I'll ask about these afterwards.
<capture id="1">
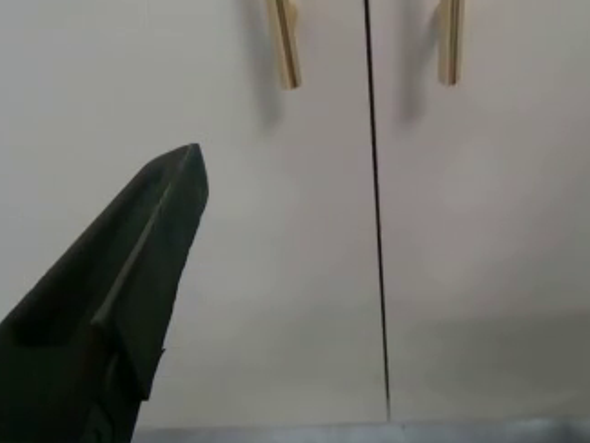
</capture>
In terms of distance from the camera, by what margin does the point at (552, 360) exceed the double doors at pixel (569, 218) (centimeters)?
Approximately 14.6 cm.
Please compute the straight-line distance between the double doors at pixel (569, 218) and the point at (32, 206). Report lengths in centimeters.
approx 34.2 cm
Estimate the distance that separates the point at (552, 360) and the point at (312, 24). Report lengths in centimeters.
They're about 39.8 cm apart.
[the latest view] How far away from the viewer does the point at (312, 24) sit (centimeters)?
The depth is 28.1 cm.
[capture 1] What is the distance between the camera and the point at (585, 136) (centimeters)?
Its depth is about 32.1 cm.
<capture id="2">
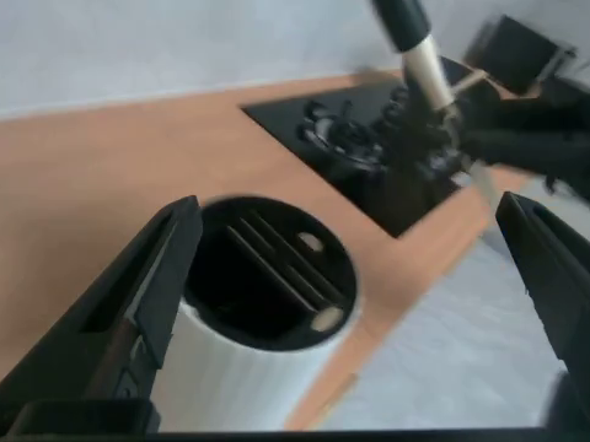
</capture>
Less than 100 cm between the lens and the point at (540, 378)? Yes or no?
No
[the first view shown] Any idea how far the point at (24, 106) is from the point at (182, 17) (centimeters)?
It comes to 10.6 cm.
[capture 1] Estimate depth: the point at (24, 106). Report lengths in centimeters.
Estimated at 33.0 cm.
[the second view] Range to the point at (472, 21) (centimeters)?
141.2 cm, roughly.
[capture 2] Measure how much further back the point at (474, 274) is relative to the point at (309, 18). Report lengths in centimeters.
Around 115.8 cm deeper.
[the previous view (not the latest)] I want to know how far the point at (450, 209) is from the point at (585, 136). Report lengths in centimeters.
About 9.5 cm, straight-line.
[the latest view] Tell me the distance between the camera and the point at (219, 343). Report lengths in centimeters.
It's roughly 24.0 cm from the lens.
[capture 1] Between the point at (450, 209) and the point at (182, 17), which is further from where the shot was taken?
The farther one is the point at (450, 209).
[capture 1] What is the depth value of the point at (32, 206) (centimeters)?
The depth is 38.9 cm.
